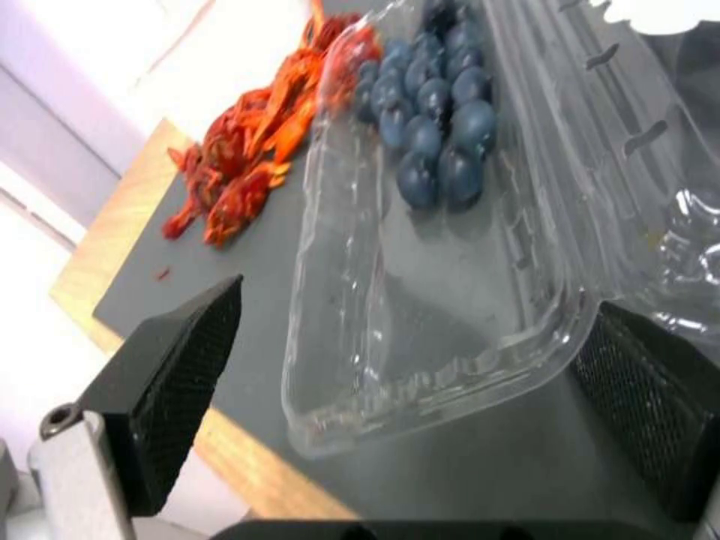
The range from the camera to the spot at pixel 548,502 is 3.8in.
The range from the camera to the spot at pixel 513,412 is 4.4in.
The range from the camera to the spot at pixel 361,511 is 4.9in.
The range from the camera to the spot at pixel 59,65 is 34.1in.
